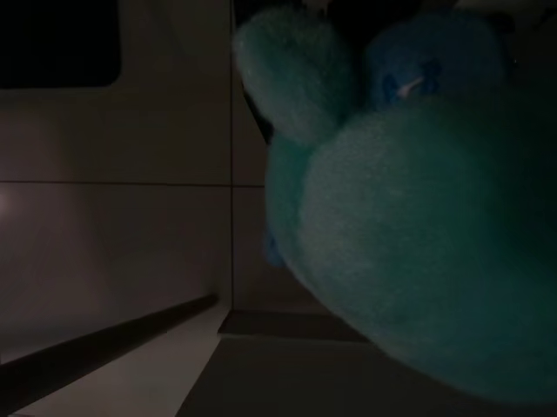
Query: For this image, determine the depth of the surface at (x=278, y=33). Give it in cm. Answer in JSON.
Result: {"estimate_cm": 6.6}
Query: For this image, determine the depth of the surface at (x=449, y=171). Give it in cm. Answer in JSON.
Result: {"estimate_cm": 6.0}
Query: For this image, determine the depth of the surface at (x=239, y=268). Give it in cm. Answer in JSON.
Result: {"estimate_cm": 77.5}
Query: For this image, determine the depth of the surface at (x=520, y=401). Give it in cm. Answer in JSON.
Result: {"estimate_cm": 7.6}
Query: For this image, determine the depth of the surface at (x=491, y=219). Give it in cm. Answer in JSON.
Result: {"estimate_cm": 5.8}
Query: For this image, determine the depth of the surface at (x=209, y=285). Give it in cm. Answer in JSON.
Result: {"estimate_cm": 79.1}
